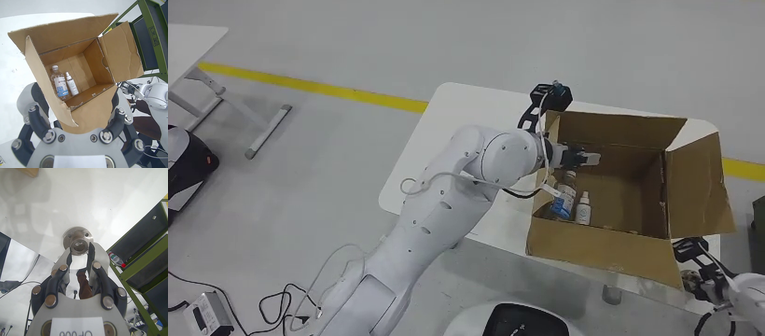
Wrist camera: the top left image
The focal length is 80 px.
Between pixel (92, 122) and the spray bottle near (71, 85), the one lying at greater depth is the spray bottle near (71, 85).
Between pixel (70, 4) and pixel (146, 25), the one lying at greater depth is pixel (70, 4).
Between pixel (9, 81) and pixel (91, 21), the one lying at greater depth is pixel (9, 81).
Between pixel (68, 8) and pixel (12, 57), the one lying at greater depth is pixel (68, 8).
